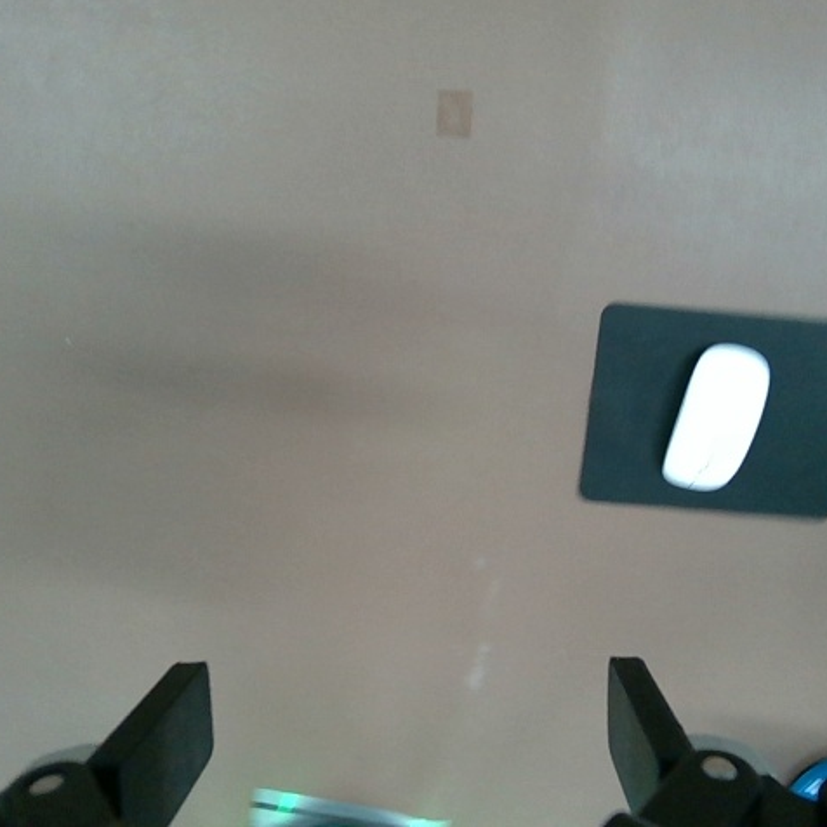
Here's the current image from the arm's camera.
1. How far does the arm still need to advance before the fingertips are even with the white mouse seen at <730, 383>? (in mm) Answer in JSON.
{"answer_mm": 336}
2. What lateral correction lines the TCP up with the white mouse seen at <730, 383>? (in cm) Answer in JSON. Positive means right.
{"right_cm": 21.2}
